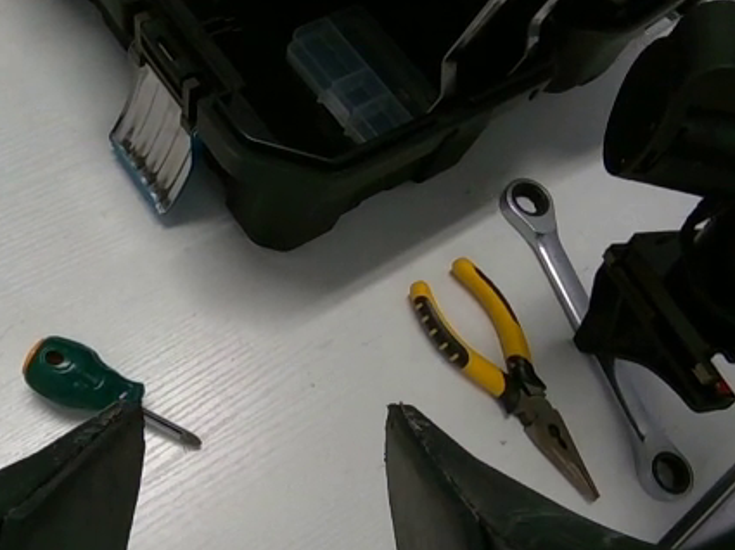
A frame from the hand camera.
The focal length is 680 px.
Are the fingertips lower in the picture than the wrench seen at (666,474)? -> no
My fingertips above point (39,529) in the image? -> yes
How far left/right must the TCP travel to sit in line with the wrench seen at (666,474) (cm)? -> right 24.1 cm
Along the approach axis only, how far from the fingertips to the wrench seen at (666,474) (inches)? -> ~4.8 in
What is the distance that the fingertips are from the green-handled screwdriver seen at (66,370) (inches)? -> ~8.5 in
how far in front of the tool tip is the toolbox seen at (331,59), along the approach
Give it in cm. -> ~36.1 cm
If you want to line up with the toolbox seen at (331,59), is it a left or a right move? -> right
